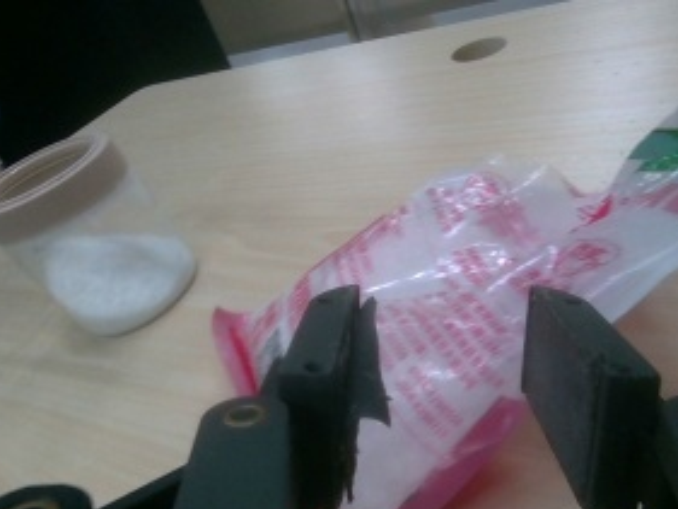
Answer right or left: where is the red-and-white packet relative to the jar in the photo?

right

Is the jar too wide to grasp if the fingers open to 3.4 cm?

yes

